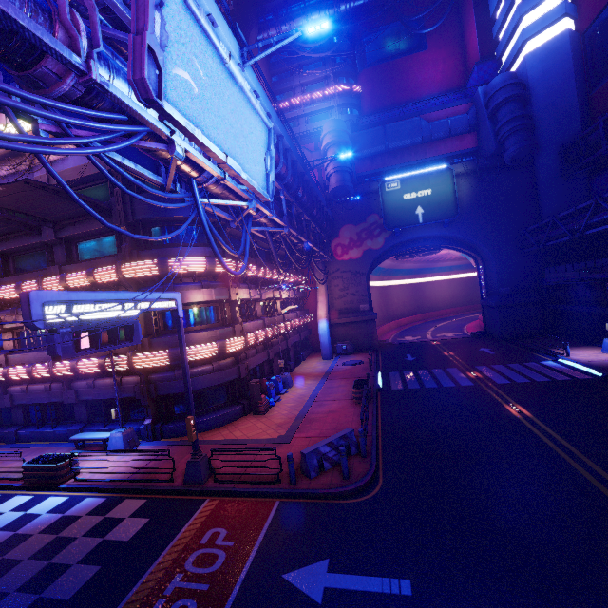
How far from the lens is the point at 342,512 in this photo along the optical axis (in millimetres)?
9148

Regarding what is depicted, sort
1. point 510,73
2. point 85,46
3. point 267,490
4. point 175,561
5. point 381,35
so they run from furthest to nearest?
point 381,35
point 510,73
point 267,490
point 175,561
point 85,46

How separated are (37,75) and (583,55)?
40252mm

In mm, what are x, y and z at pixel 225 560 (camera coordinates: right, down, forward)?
(-2048, 6691, 7945)

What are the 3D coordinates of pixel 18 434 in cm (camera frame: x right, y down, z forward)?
(-1743, 798, 1856)

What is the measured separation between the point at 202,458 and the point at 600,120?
34.8m

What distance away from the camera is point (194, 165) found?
9641 millimetres

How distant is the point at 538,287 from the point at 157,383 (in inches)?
1387

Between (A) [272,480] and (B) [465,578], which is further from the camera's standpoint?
(A) [272,480]

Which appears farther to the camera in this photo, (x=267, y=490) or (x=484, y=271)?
(x=484, y=271)

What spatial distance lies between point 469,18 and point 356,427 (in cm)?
5091

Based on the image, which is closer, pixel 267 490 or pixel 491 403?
pixel 267 490

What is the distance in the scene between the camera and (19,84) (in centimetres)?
582

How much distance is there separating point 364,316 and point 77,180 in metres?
27.2

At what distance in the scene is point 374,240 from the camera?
113 feet

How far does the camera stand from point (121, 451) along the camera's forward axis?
40.0ft

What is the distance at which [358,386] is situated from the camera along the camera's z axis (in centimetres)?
1836

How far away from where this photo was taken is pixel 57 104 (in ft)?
17.8

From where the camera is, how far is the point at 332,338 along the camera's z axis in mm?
35344

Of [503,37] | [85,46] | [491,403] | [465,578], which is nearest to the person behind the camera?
[85,46]

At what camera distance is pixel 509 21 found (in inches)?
1242

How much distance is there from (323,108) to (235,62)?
42.2m

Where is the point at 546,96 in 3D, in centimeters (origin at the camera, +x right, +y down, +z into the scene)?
(2289, -1958, 2867)
